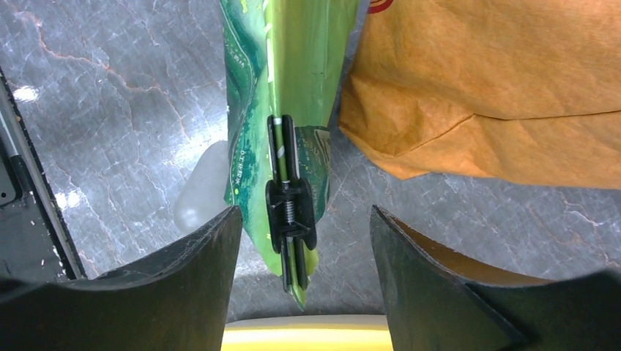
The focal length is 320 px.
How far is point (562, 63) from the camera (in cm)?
16.0
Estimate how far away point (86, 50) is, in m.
0.377
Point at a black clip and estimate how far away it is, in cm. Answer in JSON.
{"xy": [288, 193], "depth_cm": 16.1}
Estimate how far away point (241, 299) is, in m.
0.381
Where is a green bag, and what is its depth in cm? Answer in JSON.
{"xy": [285, 34], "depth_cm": 17.2}
